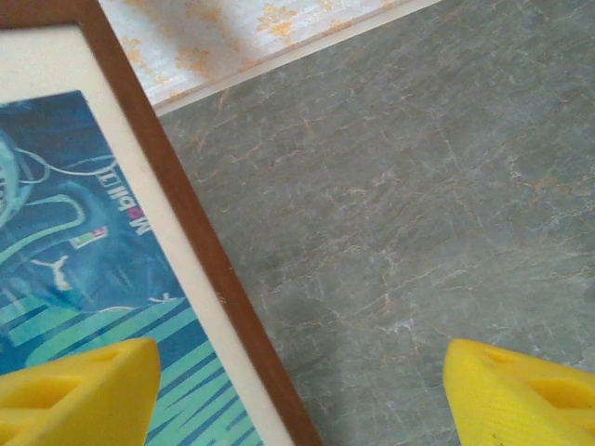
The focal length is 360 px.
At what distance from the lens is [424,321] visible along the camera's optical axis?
0.336m

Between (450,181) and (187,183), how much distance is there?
0.254 metres

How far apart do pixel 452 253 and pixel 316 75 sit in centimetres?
28.8

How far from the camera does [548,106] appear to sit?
349 millimetres

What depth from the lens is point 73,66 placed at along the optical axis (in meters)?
0.247

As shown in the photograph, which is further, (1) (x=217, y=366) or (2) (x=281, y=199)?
(2) (x=281, y=199)

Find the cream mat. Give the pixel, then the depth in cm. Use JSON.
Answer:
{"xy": [46, 60], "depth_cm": 24.1}

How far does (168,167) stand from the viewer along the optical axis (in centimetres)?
26.4

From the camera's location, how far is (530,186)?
1.096 ft

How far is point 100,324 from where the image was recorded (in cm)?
22.1

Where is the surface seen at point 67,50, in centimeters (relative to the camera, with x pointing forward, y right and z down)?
(24.7, -16.1, -11.7)

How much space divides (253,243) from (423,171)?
0.690 feet

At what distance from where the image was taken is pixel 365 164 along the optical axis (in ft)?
1.344

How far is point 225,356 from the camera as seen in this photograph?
0.818ft

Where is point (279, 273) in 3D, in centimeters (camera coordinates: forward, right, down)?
(41.2, -2.5, 6.1)

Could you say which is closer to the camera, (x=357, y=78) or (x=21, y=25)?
(x=21, y=25)

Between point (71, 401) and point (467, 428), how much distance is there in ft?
0.270

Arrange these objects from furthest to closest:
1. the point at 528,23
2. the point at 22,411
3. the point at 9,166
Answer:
1. the point at 528,23
2. the point at 9,166
3. the point at 22,411
